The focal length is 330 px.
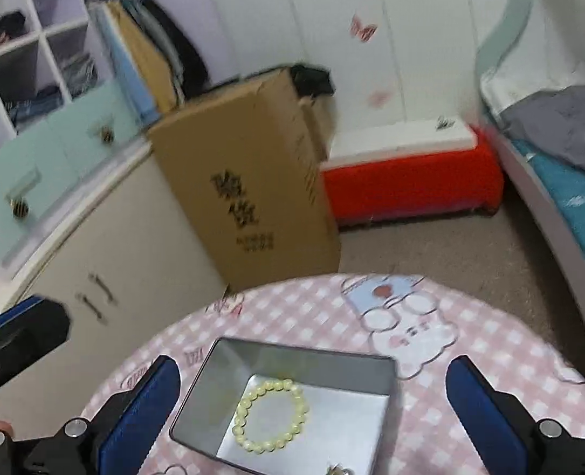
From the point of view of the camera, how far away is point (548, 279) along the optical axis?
3.264ft

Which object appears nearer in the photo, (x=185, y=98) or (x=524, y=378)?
(x=524, y=378)

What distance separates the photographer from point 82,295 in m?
0.737

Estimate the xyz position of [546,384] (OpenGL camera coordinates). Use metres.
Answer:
(0.199, -0.112, -0.185)

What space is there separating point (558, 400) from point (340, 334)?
20.6 cm

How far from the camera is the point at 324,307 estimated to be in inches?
13.09

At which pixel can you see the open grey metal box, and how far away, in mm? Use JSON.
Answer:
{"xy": [370, 373], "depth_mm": 213}

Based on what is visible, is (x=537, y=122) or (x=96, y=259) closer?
(x=96, y=259)

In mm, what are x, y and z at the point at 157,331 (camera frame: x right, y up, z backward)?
(-440, -293, -982)

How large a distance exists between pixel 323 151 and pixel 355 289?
1.128 m

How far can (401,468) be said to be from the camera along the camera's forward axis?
0.185 meters

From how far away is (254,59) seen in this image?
4.726 feet

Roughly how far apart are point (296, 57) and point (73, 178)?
109.8 cm

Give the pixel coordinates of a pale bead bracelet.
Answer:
(271, 417)

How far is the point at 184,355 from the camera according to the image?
0.341 m

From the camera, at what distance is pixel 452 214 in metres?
1.454

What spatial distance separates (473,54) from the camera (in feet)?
3.953

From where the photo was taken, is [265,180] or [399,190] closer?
[265,180]

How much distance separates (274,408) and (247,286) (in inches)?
44.37
